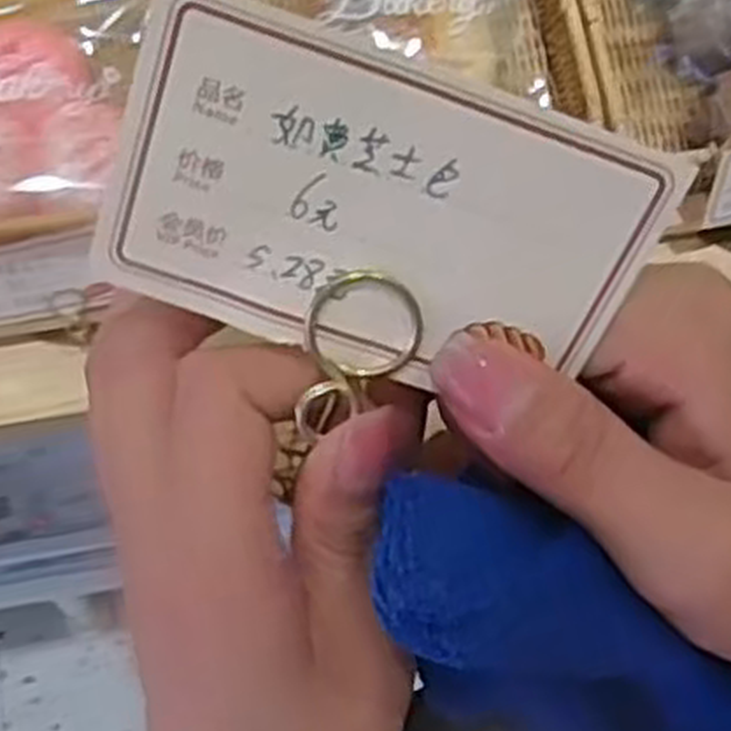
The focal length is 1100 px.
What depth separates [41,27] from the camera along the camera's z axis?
0.620 metres

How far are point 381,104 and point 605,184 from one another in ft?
0.127

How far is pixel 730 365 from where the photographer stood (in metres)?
0.198

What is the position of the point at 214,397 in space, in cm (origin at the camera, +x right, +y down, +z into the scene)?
(-2.7, 0.6, 19.6)

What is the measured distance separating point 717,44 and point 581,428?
0.495 metres

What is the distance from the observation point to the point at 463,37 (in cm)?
62.2

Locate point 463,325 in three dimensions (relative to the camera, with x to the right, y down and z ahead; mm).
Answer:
(17, -7, 197)

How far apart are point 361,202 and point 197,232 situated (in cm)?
2.9

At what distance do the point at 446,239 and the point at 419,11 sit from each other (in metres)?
0.455

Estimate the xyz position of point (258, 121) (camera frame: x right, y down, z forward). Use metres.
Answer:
(-0.018, -0.039, 0.180)

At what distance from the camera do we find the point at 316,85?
178mm

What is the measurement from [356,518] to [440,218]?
0.056 metres

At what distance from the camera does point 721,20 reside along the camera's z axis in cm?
63.0

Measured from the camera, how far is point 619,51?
0.691 m

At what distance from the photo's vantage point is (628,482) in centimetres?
19.6

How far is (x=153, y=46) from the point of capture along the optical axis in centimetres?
17.4

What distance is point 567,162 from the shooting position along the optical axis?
0.600 feet

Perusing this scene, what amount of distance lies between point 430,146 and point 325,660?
0.096 meters
